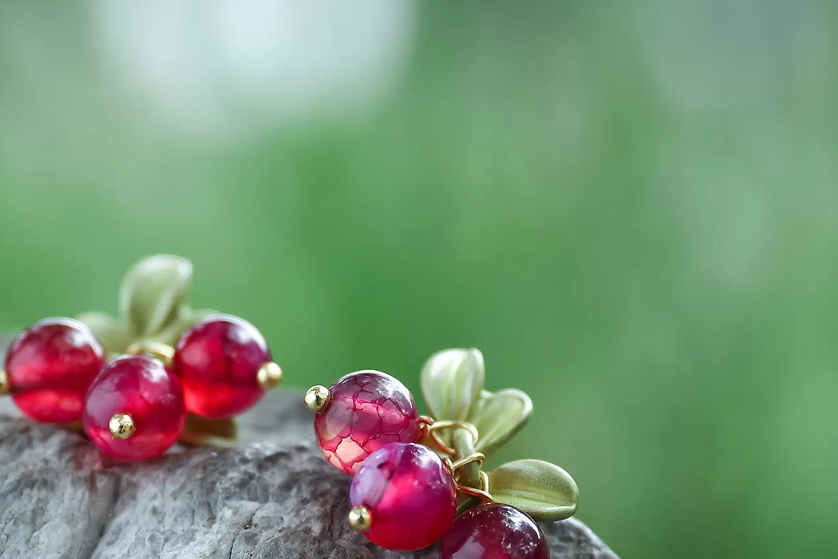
In the actual world, the cranberry-shaped bead seen at (134, 409) is how far from the red glass bead seen at (495, 557)?
Options: 30 millimeters | 58 millimeters | 111 millimeters
-> 30 millimeters
